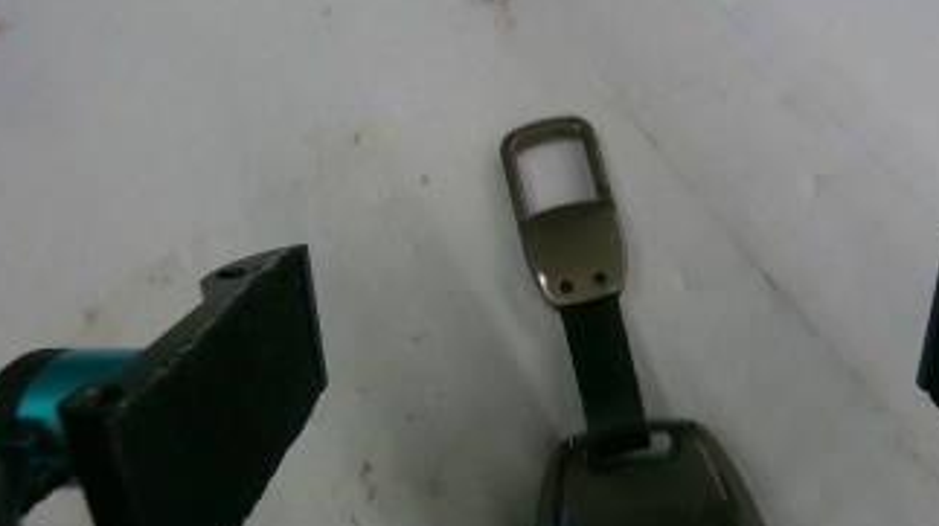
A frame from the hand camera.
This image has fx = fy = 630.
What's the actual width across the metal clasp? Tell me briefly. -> The metal clasp is roughly 0.019 m across.
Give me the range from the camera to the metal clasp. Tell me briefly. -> The metal clasp has a depth from the camera of 0.124 m.
